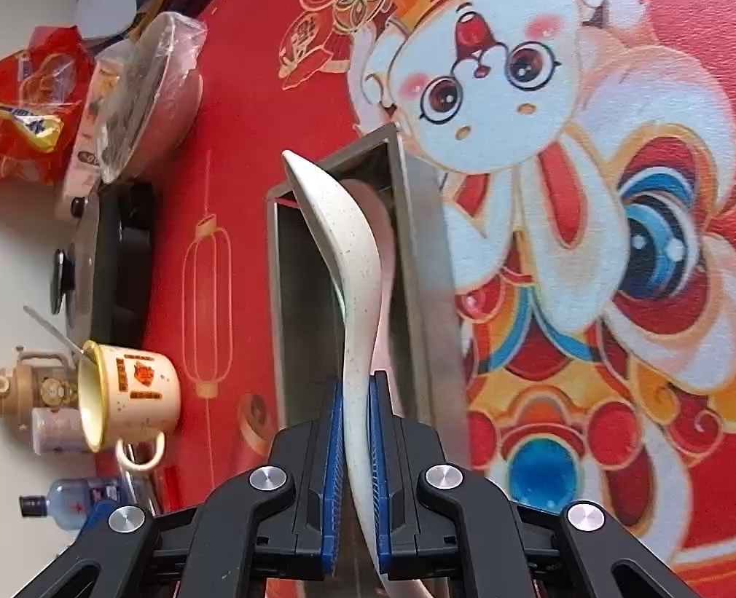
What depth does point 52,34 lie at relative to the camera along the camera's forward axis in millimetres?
467

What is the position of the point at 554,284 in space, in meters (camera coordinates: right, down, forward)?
(0.078, -0.006, 0.178)

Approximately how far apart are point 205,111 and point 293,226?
252mm

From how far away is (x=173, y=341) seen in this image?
0.41 metres

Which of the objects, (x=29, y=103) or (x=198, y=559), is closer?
(x=198, y=559)

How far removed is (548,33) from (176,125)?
354 mm

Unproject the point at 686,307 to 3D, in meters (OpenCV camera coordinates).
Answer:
(0.121, 0.004, 0.140)

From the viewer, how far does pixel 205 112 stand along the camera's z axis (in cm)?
41.1

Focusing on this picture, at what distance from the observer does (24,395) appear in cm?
47.6

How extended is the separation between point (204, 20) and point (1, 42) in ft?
1.62

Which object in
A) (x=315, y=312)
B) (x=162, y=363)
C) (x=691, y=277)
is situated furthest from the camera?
(x=162, y=363)

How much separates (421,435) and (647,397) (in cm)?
11.0

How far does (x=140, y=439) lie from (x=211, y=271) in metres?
0.17

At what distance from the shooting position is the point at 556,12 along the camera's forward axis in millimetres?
177

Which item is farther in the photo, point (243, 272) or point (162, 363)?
point (162, 363)

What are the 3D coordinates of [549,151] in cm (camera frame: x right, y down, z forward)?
(8.1, -6.5, 18.1)

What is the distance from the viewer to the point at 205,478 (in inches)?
13.92

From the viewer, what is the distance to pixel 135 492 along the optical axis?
1.481 feet

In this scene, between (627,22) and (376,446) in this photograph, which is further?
(627,22)

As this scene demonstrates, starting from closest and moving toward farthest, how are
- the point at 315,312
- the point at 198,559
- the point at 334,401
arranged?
the point at 198,559
the point at 334,401
the point at 315,312

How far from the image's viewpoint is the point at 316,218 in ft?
0.39

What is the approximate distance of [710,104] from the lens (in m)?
0.13

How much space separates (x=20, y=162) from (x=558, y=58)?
25.92 inches
